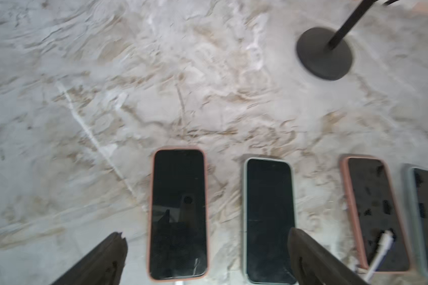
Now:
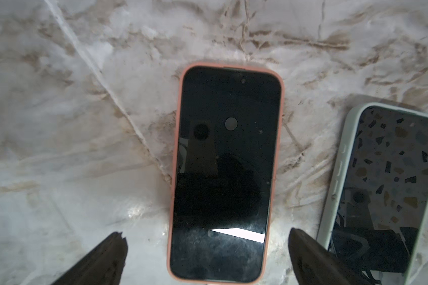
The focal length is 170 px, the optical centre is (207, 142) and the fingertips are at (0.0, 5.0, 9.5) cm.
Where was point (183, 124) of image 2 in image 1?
[155, 180]
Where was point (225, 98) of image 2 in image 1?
[176, 164]
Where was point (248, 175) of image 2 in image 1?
[192, 204]
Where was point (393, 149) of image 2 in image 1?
[267, 179]
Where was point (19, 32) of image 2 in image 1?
[68, 144]
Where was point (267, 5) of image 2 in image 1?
[194, 119]
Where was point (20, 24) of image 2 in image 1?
[69, 139]
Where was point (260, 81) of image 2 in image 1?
[193, 153]
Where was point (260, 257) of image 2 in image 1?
[205, 256]
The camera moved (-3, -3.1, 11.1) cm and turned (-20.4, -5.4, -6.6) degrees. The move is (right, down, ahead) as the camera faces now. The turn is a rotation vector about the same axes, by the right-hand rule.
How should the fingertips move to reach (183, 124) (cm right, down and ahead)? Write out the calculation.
In image 1: (155, 180)
Lens distortion: small, but non-square pixels can throw off triangulation
Estimated depth: about 11.6 cm
Right of the camera = (x - centre x) * depth / focal length = (183 - 207) * 11.6 / 170 = -1.6 cm
Down from the camera = (y - centre y) * depth / focal length = (124 - 142) * 11.6 / 170 = -1.2 cm
Offset = (right, down, depth) - fingertips = (-1.6, -1.2, 11.6) - (0.0, 5.0, 9.5) = (-1.6, -6.2, 2.1) cm
If I closed now, would that point be between the fingertips? no
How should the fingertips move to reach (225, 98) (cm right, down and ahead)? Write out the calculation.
In image 1: (176, 164)
Lens distortion: small
Without the rotation = (176, 164) rotated by (20.4, 5.4, 6.6) degrees = (193, 100)
Disparity in x = 193 - 225 = -32 px
Pixels from centre = 193 - 207 = -14 px
Depth = (focal length * move right - pixels from centre * move ahead) / disparity = (170 * (-3) - (-14) * 11.1) / (-32) = (-510 - (-155.4)) / (-32) = -354.6 / (-32) = 11.1 cm
Right of the camera: about 1.2 cm
Down from the camera: about -2.7 cm
Offset = (right, down, depth) - fingertips = (1.2, -2.7, 11.1) - (0.0, 5.0, 9.5) = (1.2, -7.7, 1.6) cm
If I closed now, would that point be between the fingertips? no
